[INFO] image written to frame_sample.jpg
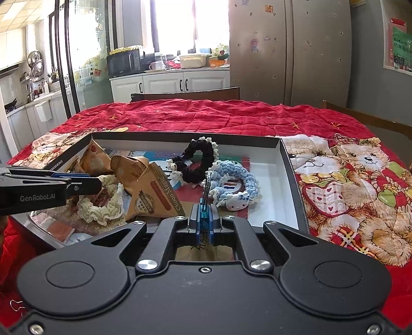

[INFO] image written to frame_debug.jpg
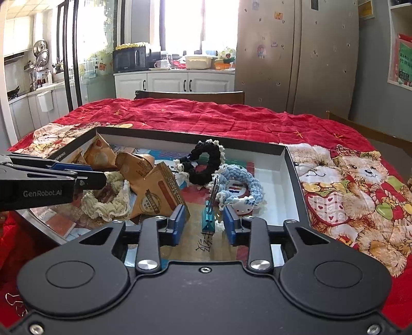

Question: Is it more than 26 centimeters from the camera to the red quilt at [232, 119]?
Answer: Yes.

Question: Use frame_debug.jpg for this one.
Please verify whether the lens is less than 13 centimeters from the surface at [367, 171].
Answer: No.

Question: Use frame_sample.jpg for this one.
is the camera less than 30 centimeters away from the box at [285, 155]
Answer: Yes.

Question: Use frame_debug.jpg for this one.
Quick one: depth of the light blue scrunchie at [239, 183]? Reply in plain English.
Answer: Around 22.8 centimeters.

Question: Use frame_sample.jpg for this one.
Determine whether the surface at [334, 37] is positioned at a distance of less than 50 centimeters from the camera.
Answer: No.

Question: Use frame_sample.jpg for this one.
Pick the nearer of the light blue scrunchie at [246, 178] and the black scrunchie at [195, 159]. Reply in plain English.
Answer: Closer: the light blue scrunchie

